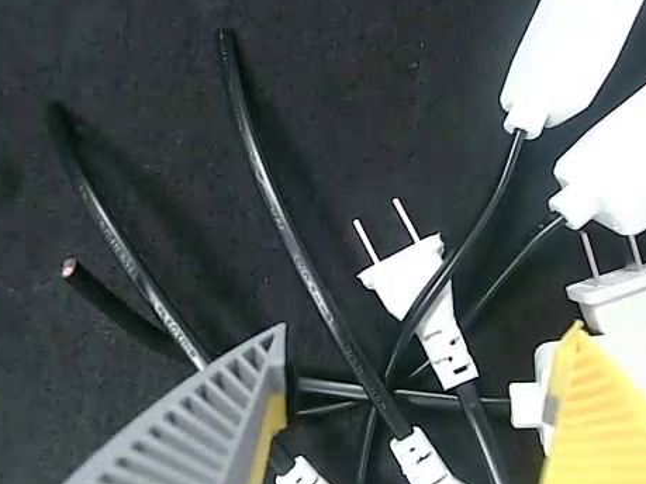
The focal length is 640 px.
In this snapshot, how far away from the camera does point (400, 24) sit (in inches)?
7.43

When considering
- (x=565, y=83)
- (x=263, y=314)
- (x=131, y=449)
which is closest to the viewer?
(x=131, y=449)

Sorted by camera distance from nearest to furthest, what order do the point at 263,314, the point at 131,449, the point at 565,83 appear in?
the point at 131,449
the point at 565,83
the point at 263,314

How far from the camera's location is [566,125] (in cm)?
18.5

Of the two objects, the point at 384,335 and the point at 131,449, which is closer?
the point at 131,449

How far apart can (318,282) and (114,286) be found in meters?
0.060

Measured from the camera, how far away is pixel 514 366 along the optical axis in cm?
18.0

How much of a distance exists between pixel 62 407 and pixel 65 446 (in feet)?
0.036

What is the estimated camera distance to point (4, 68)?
19.1 cm

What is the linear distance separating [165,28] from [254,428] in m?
0.132

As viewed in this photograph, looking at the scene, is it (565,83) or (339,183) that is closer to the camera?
(565,83)

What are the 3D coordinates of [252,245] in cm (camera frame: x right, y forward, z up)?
(-2.0, 18.5, -0.1)

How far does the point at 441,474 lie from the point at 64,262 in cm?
12.0

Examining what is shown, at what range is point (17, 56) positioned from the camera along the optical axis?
191 millimetres

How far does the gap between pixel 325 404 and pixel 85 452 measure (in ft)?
0.227

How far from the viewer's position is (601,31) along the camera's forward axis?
15.9 centimetres

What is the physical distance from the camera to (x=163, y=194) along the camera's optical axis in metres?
0.186

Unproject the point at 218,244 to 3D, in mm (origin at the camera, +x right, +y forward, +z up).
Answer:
(-30, 185, -1)

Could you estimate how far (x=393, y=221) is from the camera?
0.604 feet

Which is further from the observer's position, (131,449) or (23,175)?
(23,175)

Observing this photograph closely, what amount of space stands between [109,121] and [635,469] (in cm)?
16.0

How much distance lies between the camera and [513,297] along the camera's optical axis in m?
0.182

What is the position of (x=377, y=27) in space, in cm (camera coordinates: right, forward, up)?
(1.6, 18.9, 6.3)
